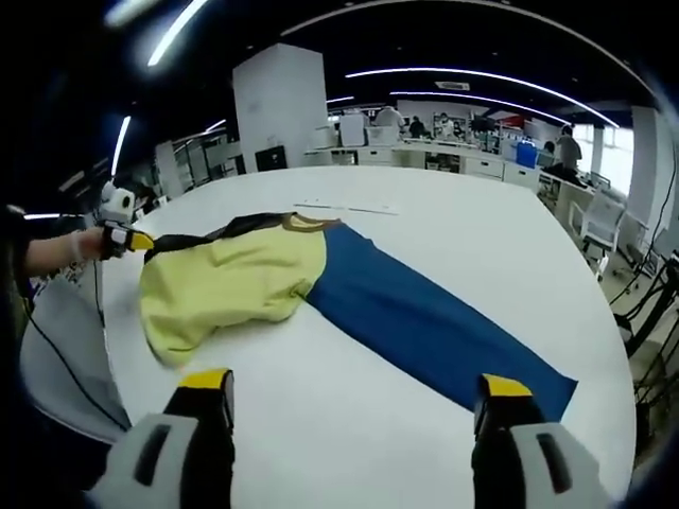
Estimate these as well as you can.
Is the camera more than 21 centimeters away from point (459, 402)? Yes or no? No.
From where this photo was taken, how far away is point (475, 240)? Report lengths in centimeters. 34.9 centimeters.
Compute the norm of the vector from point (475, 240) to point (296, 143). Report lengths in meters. 3.006 meters.
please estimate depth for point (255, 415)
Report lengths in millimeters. 143 millimeters.
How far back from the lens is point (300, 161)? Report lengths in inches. 108.7 inches.
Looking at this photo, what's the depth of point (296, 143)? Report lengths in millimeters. 2643 millimeters.
